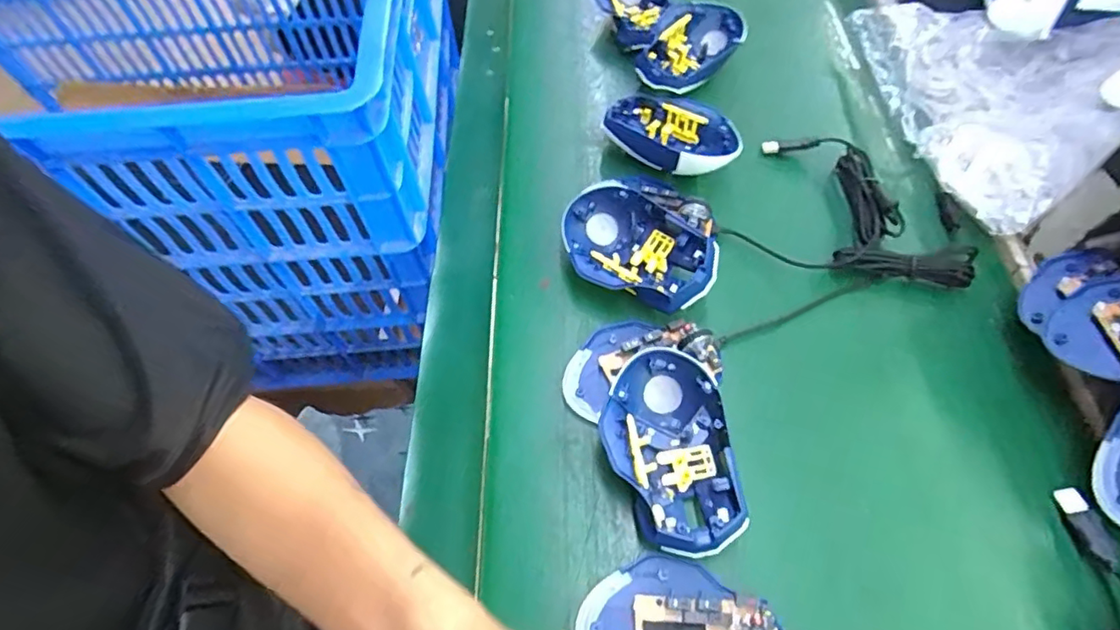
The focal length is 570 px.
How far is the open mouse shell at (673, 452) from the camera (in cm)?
35.6
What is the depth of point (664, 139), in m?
0.482
